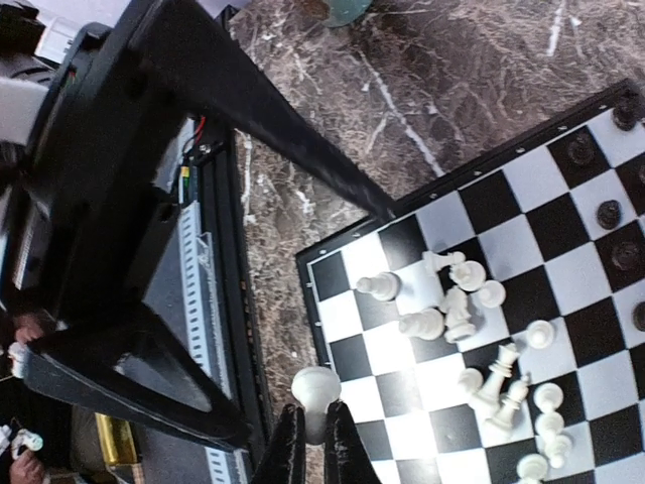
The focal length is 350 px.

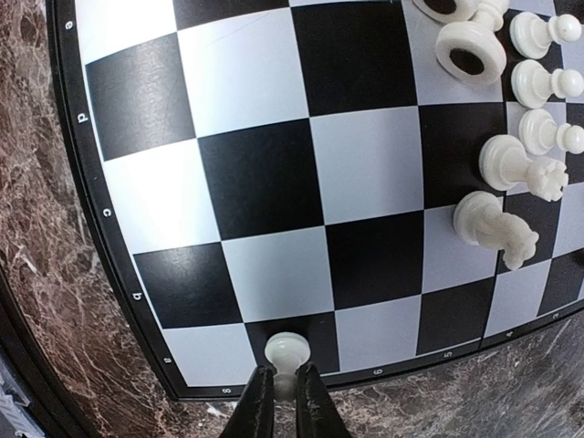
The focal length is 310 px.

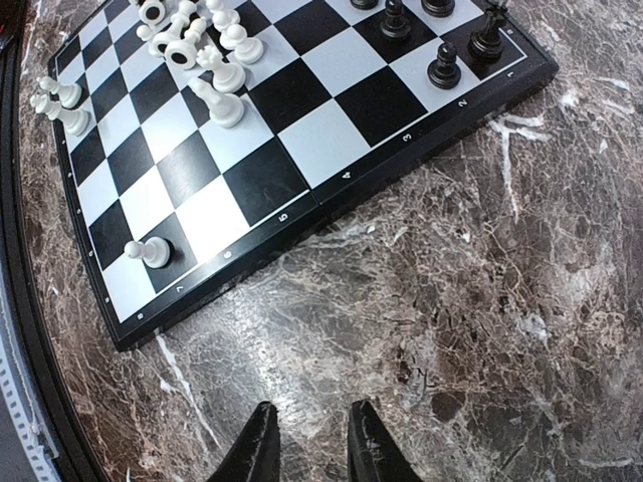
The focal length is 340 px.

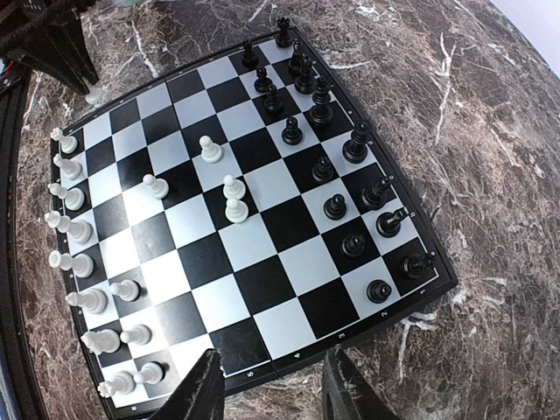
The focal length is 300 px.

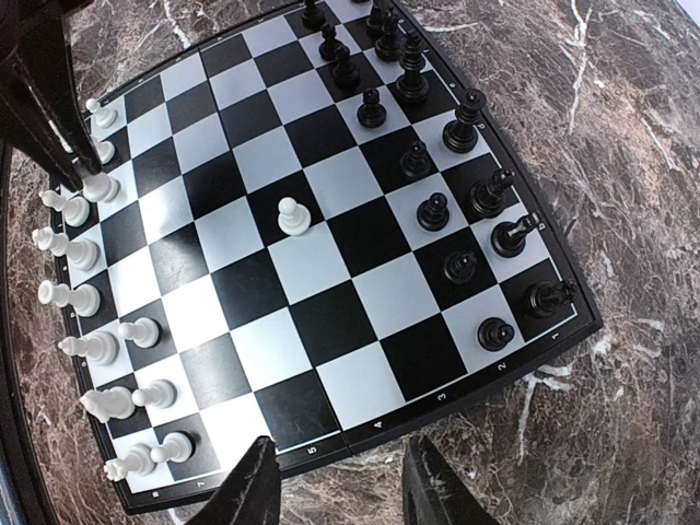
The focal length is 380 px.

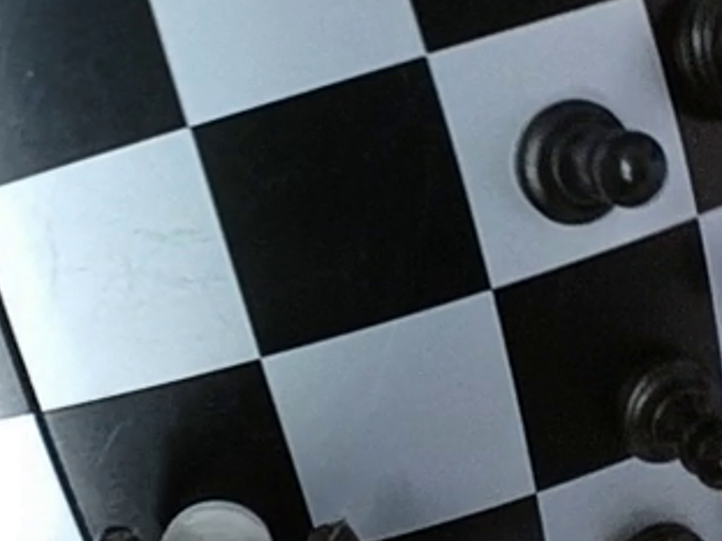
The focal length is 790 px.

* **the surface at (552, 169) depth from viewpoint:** 9.6 cm.
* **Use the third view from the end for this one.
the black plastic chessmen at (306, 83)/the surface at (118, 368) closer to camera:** The surface at (118, 368).
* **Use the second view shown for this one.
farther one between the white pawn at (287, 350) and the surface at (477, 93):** The white pawn at (287, 350).
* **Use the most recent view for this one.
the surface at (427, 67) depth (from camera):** 9.9 cm.
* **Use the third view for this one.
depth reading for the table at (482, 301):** 14.2 cm.
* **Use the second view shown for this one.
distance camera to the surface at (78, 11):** 6.8 cm.
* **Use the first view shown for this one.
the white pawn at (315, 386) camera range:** 10.0 cm.
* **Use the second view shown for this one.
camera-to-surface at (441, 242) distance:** 9.4 cm.
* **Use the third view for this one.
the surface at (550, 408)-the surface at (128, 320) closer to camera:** The surface at (550, 408).
